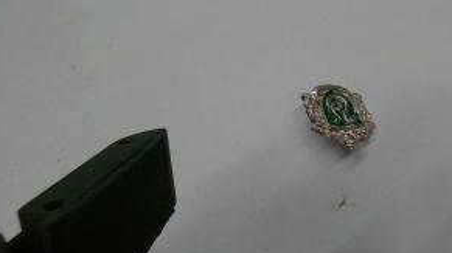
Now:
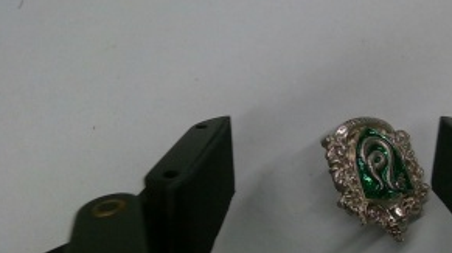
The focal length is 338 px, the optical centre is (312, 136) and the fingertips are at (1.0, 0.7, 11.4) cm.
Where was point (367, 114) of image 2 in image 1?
[332, 82]
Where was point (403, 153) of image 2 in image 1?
[356, 104]
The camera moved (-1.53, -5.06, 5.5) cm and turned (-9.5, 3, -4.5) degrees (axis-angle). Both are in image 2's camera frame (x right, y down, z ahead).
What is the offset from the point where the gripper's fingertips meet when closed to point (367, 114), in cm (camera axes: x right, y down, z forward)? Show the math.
Match in image 1: (332, 82)
Lens distortion: small
Corrected for the turn = (332, 82) rotated by (9.5, -3, 4.5) degrees = (321, 24)
Disparity in y = 24 − 114 = -90 px
Pixels from centre = 24 − 136 = -112 px
Depth = (focal length × move down − pixels from centre × move ahead) ÷ disparity = (338 × (-5.06) − (-112) × 5.5) ÷ (-90) = (-1710.28 − (-616)) ÷ (-90) = -1094.28 ÷ (-90) = 12.2 cm
Right of the camera = (x − centre x) × depth ÷ focal length = (367 − 312) × 12.2 ÷ 338 = 2.0 cm
Down from the camera = (y − centre y) × depth ÷ focal length = (114 − 136) × 12.2 ÷ 338 = -0.8 cm
From the fingertips = (right, down, depth) − fingertips = (2.0, -0.8, 12.2) − (1.0, 0.7, 11.4) = (1.0, -1.5, 0.8) cm
Would the fingertips close on that exact spot? maybe
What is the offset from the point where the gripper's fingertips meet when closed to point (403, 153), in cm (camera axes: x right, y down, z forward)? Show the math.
Match in image 1: (356, 104)
Lens distortion: small
Corrected for the turn = (356, 104) rotated by (9.5, -3, 4.5) degrees = (344, 49)
Disparity in y = 49 − 153 = -104 px
Pixels from centre = 49 − 136 = -87 px
Depth = (focal length × move down − pixels from centre × move ahead) ÷ disparity = (338 × (-5.06) − (-87) × 5.5) ÷ (-104) = (-1710.28 − (-478.5)) ÷ (-104) = -1231.78 ÷ (-104) = 11.8 cm
Right of the camera = (x − centre x) × depth ÷ focal length = (403 − 312) × 11.8 ÷ 338 = 3.2 cm
Down from the camera = (y − centre y) × depth ÷ focal length = (153 − 136) × 11.8 ÷ 338 = 0.6 cm
From the fingertips = (right, down, depth) − fingertips = (3.2, 0.6, 11.8) − (1.0, 0.7, 11.4) = (2.2, -0.1, 0.4) cm
Would the fingertips close on that exact spot? maybe
